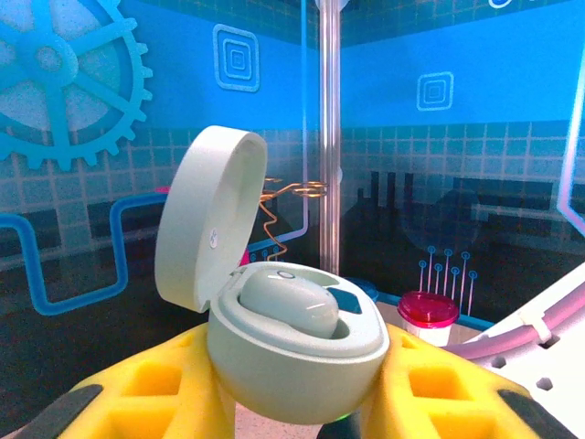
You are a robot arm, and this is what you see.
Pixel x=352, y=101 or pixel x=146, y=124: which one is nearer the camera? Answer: Comparing pixel x=352, y=101 and pixel x=146, y=124, the smaller distance from the camera belongs to pixel x=146, y=124.
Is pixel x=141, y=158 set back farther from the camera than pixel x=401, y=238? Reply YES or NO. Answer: NO.
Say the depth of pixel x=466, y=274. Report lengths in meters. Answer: Along the camera's viewing axis, pixel x=466, y=274 is 0.764 m out.
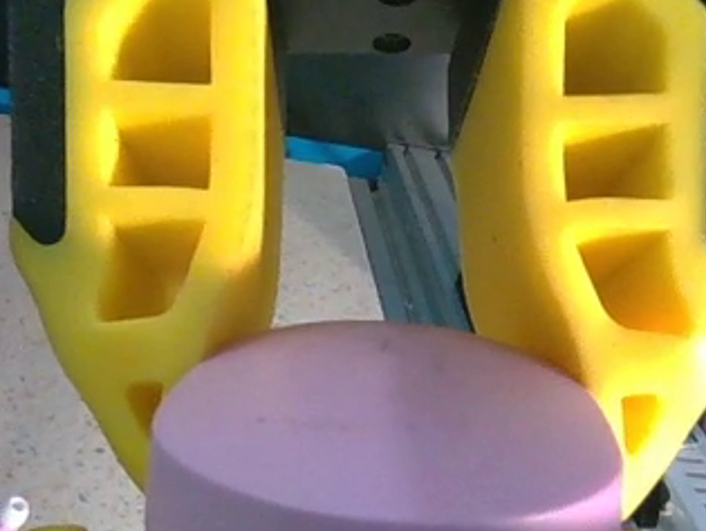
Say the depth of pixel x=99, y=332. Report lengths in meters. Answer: Along the camera's viewing axis, pixel x=99, y=332 is 0.089 m out.
